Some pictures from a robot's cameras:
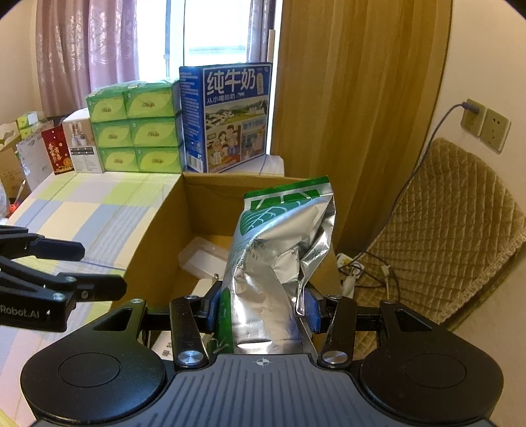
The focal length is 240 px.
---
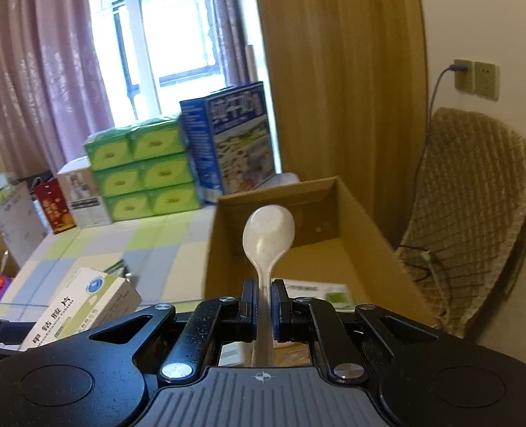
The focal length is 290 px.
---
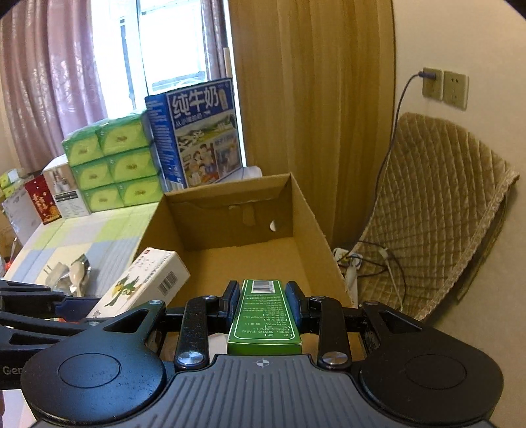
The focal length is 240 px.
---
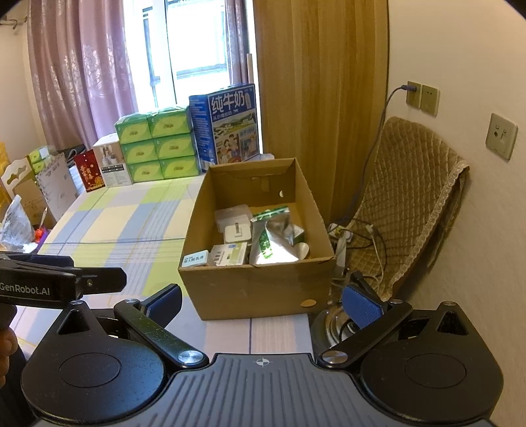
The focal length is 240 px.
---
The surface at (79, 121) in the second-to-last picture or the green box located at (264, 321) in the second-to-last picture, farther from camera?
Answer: surface at (79, 121) in the second-to-last picture
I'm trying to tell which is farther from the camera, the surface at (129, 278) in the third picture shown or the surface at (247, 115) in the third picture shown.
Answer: surface at (247, 115) in the third picture shown
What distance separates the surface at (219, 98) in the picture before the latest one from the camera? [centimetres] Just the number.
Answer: 57.5
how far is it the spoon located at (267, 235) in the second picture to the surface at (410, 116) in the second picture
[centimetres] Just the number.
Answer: 85.6
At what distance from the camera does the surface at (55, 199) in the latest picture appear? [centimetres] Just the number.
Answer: 113.7
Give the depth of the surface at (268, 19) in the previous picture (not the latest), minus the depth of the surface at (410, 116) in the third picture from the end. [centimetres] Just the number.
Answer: -32.7
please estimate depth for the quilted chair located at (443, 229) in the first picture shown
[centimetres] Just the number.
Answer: 49.1
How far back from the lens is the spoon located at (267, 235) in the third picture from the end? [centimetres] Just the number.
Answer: 16.1
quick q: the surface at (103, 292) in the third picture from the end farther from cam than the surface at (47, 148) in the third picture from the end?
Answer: no
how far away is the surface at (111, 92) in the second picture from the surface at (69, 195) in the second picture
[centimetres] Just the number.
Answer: 103.4
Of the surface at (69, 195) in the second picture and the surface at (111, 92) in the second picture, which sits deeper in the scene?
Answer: surface at (111, 92) in the second picture
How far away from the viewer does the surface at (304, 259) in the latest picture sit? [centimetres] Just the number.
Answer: 48.2
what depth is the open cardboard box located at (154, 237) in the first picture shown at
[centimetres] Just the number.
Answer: 28.8
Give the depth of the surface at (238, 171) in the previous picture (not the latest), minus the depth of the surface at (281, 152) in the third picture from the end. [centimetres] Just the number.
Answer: -11.7
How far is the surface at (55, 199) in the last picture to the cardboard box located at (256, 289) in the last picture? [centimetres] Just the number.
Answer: 152.5
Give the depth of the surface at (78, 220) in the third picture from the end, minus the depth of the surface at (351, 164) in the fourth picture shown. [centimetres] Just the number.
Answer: -23.1
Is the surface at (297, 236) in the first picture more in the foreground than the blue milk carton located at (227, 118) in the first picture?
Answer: yes
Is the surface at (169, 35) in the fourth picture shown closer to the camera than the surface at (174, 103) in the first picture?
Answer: no
